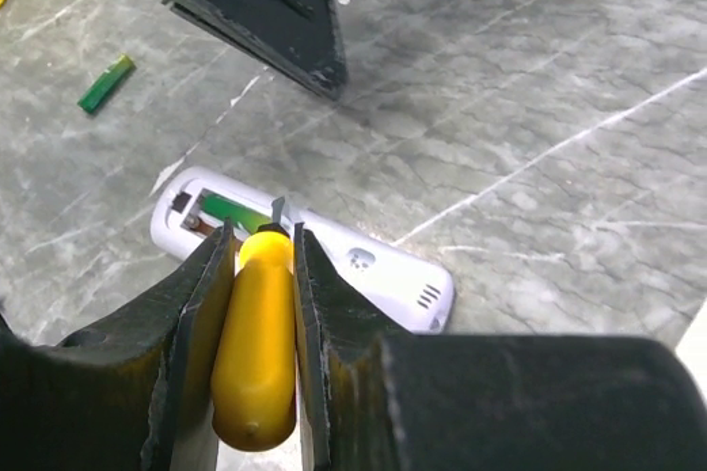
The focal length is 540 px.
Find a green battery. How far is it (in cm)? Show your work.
Location: (120, 69)
Endpoints: (83, 109), (130, 58)
Size in pixels = sqrt((130 - 83)^2 + (109 - 58)^2) = 69 px
Physical size ≈ 4.3 cm
Depth = focal length * physical size / size in pixels = 540 * 4.3 / 69 = 33.7 cm
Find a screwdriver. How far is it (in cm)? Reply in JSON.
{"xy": [253, 384], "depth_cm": 9.7}
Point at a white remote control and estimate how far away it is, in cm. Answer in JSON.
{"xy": [413, 289], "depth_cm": 20.5}
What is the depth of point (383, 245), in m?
0.225
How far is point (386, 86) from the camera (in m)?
0.267
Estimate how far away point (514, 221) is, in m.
0.217
